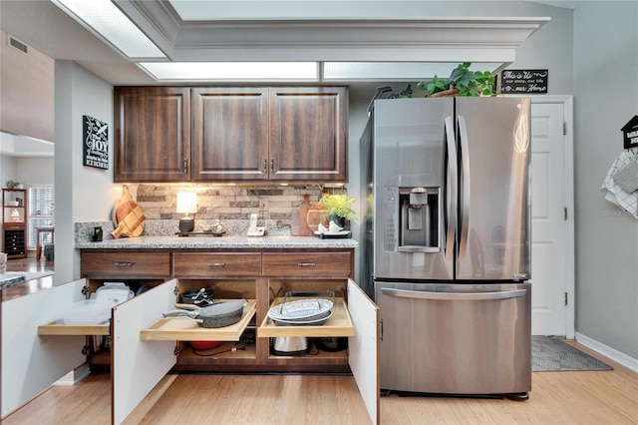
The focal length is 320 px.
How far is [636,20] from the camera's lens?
2307 millimetres

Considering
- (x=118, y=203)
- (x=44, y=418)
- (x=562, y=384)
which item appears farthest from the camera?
(x=118, y=203)

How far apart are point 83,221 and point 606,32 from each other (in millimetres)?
4177

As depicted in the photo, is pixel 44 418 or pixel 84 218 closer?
pixel 44 418

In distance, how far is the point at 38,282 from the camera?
2014mm

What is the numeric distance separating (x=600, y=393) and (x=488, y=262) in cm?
112

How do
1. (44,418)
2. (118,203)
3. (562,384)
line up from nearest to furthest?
(44,418)
(562,384)
(118,203)

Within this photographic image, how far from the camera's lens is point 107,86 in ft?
8.00

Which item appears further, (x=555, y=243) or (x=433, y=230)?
(x=555, y=243)

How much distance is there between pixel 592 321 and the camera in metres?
2.64

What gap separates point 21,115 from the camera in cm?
222

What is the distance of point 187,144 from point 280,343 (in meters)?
1.62

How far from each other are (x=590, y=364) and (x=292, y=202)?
2.54m

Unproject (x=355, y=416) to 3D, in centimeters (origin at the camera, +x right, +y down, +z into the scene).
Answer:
(20, 114, 181)

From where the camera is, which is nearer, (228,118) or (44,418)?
(44,418)

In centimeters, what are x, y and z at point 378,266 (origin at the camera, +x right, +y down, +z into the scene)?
(36, 33, 199)

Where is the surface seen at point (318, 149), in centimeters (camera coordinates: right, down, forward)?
(0, -48, 247)

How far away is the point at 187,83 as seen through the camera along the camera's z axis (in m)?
2.43

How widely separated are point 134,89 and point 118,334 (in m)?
1.85

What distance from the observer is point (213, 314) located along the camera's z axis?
181 centimetres

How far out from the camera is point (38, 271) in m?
2.12

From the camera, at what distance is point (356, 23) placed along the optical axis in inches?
76.9

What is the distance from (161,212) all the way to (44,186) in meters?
0.79
